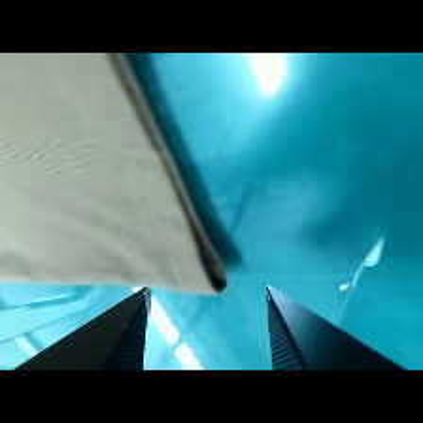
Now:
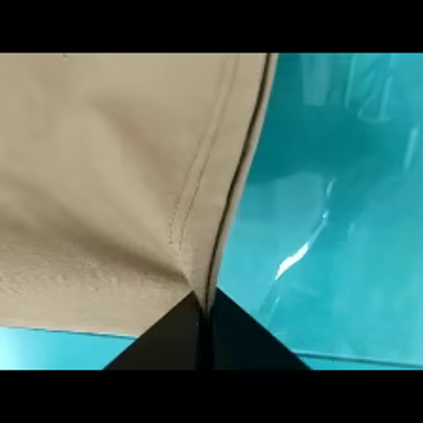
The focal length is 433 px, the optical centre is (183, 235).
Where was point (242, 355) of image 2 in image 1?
on the gripper
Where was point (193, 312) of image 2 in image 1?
on the gripper
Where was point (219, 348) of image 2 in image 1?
on the gripper
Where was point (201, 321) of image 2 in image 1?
on the gripper
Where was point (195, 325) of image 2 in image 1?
on the gripper
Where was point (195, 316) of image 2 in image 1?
on the gripper
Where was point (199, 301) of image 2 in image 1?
on the gripper
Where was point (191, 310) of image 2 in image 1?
on the gripper
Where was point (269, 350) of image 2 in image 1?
on the gripper
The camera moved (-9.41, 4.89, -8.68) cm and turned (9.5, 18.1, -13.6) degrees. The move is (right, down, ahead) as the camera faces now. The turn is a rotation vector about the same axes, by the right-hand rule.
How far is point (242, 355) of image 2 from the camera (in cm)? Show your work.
In image 1: it moves with the camera, so can't triangulate
Estimated depth: about 11.0 cm
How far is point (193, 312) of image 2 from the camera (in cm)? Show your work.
In image 1: it moves with the camera, so can't triangulate
Estimated depth: about 14.0 cm
